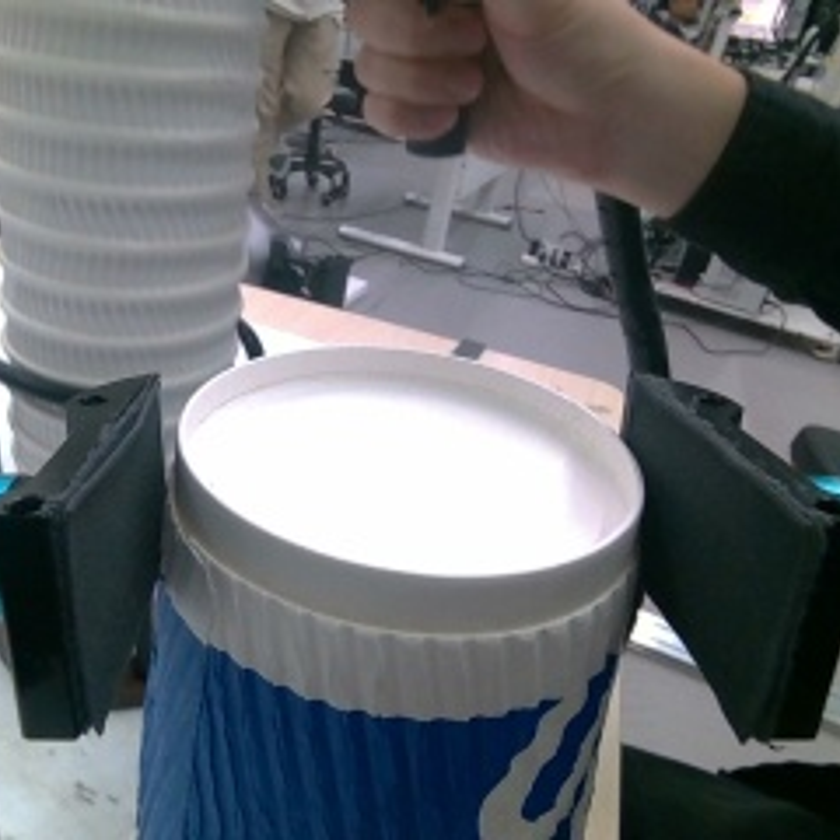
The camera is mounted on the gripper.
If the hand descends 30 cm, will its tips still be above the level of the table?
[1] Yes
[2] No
[2] No
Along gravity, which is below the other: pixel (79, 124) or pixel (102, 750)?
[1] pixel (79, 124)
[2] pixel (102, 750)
[2] pixel (102, 750)
